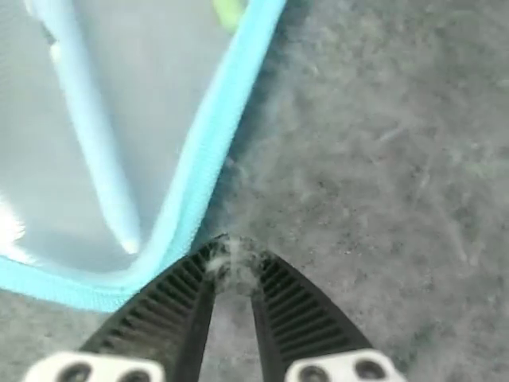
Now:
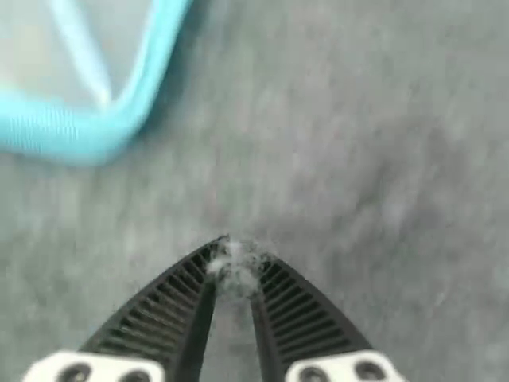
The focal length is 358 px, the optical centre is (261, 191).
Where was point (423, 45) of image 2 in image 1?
out of view
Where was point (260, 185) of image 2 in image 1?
hidden
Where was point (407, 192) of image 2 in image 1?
[446, 350]
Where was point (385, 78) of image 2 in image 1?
[465, 213]
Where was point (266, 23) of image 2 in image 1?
[339, 123]
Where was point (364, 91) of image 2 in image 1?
[435, 227]
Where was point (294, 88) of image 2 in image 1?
[353, 216]
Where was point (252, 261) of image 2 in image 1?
moved
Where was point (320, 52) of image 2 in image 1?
[396, 170]
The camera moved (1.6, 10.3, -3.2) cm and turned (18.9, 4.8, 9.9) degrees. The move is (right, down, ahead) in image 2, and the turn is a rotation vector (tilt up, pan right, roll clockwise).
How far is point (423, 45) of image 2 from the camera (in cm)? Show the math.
Match in image 1: out of view, so can't triangulate
Depth ≈ 19.2 cm
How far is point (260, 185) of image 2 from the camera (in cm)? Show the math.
Match in image 1: hidden, so can't triangulate
Depth ≈ 15.9 cm
